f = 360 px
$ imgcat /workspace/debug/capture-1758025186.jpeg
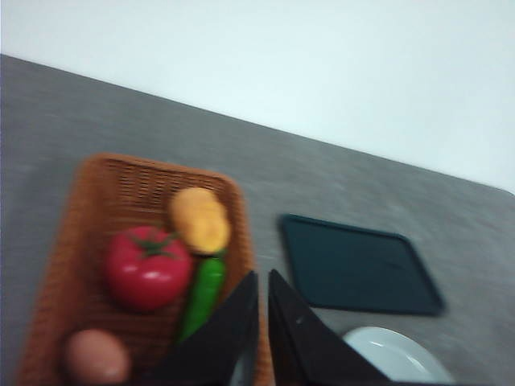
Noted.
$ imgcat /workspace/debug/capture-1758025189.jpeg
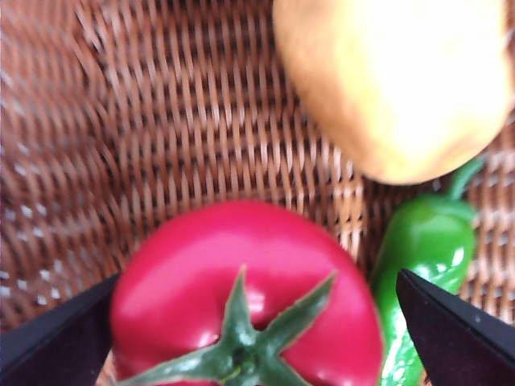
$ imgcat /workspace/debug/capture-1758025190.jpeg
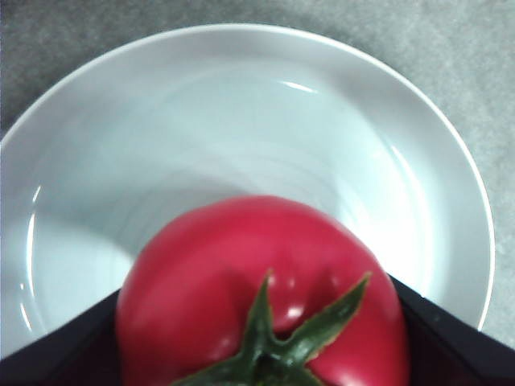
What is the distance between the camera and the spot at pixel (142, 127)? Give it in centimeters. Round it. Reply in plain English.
Relative to the camera, the spot at pixel (142, 127) sits at a depth of 13 centimeters.

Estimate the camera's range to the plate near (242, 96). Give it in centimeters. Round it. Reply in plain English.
The distance from the camera to the plate near (242, 96) is 13 centimeters.

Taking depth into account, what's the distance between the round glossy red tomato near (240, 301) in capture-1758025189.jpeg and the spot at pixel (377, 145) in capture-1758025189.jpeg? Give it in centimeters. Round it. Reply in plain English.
Measured in 3D, the distance from the round glossy red tomato near (240, 301) in capture-1758025189.jpeg to the spot at pixel (377, 145) in capture-1758025189.jpeg is 7 centimeters.

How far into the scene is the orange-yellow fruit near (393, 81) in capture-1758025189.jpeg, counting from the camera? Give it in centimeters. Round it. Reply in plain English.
The distance between the camera and the orange-yellow fruit near (393, 81) in capture-1758025189.jpeg comes out to 10 centimeters.

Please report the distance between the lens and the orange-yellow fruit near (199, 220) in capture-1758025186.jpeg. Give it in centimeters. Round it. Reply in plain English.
The distance between the lens and the orange-yellow fruit near (199, 220) in capture-1758025186.jpeg is 42 centimeters.

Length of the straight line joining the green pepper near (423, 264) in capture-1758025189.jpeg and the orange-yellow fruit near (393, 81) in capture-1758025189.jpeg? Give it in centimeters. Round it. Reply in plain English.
Measured point to point, the green pepper near (423, 264) in capture-1758025189.jpeg and the orange-yellow fruit near (393, 81) in capture-1758025189.jpeg are 7 centimeters apart.

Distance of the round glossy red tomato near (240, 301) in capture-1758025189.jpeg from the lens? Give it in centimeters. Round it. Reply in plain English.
The depth at the round glossy red tomato near (240, 301) in capture-1758025189.jpeg is 9 centimeters.

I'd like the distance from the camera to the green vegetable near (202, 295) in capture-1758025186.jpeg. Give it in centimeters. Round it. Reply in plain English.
The green vegetable near (202, 295) in capture-1758025186.jpeg is at a depth of 38 centimeters.

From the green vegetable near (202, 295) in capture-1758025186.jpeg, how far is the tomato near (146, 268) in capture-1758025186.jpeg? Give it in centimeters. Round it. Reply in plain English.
The direct distance between the green vegetable near (202, 295) in capture-1758025186.jpeg and the tomato near (146, 268) in capture-1758025186.jpeg works out to 7 centimeters.

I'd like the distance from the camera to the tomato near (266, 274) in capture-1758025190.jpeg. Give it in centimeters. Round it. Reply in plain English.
The tomato near (266, 274) in capture-1758025190.jpeg has a depth from the camera of 8 centimeters.

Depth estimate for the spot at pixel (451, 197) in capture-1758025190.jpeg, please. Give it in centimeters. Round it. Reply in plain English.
From where the picture was taken, the spot at pixel (451, 197) in capture-1758025190.jpeg is about 14 centimeters away.

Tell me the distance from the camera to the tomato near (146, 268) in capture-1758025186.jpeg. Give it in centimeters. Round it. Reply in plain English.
Looking through the camera, the tomato near (146, 268) in capture-1758025186.jpeg is about 34 centimeters away.

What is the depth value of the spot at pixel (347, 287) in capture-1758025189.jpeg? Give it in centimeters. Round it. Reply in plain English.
The distance from the camera to the spot at pixel (347, 287) in capture-1758025189.jpeg is 10 centimeters.

